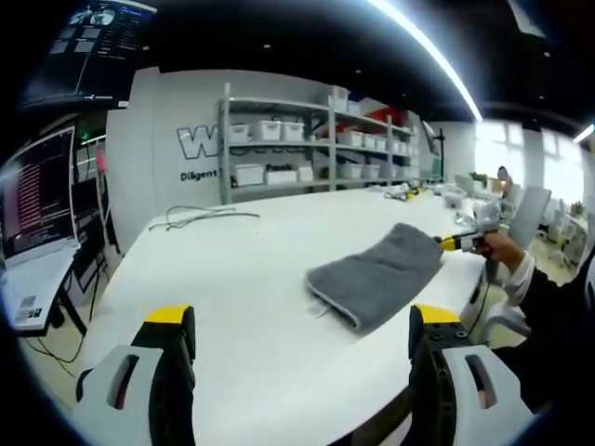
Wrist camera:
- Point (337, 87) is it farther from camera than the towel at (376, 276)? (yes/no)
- yes
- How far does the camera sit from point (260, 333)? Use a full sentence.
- Point (260, 333) appears at a camera distance of 0.25 m.
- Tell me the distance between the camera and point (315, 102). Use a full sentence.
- The picture puts point (315, 102) at a depth of 3.12 m.
